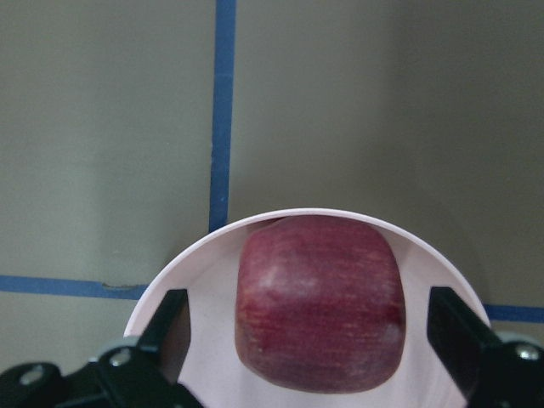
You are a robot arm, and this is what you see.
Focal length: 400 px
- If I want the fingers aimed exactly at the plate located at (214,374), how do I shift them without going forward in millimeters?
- 49 mm left, 72 mm down
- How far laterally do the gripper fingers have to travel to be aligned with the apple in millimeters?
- 4 mm right
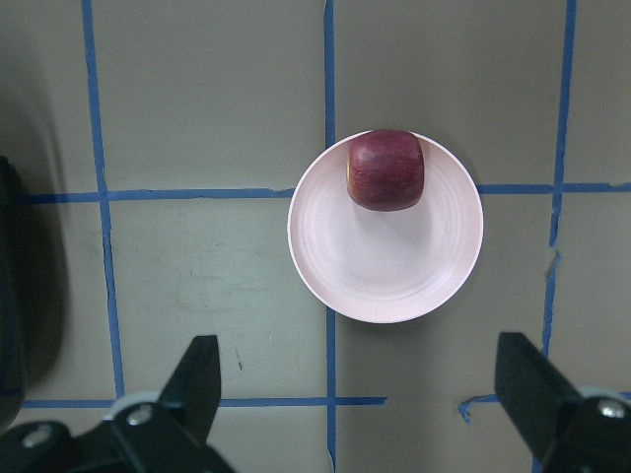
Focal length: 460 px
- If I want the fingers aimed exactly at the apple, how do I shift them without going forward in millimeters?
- 38 mm right, 47 mm up
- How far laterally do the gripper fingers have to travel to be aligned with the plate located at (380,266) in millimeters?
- 41 mm right
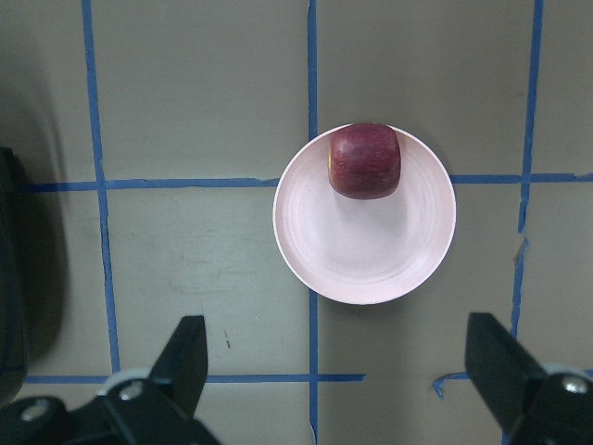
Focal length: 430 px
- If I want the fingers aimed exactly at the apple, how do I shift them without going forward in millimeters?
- 40 mm right, 45 mm up
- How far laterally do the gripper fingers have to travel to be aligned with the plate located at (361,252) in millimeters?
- 47 mm right
